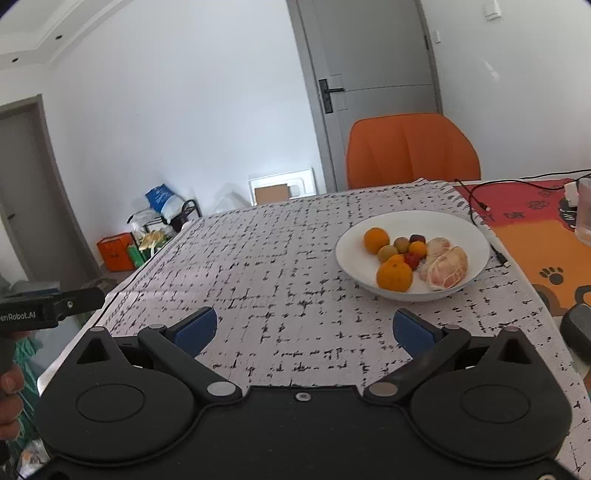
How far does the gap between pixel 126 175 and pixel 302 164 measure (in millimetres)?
1528

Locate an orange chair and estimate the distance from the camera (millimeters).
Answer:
(412,149), 854 millimeters

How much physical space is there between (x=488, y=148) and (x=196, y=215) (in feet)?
6.59

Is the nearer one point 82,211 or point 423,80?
point 423,80

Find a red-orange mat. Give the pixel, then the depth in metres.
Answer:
(524, 210), 0.421 metres

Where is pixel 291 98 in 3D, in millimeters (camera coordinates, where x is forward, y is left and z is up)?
(1622, 77, 953)

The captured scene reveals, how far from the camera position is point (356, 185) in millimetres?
810

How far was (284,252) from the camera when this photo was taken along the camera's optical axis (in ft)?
1.50

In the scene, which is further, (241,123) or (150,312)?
(241,123)

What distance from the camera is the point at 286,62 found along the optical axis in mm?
1508

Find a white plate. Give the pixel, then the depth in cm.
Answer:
(356,236), 39.8 cm

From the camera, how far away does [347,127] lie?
66.14 inches

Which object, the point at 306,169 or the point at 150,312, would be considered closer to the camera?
the point at 150,312

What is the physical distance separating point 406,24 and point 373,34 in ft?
0.82

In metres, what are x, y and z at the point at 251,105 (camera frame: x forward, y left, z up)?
(1.668, 0.352, 0.933)

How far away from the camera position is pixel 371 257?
380 millimetres

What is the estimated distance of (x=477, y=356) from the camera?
0.07 metres

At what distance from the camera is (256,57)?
149.9 centimetres

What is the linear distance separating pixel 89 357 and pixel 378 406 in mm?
84

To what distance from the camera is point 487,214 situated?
0.44 metres
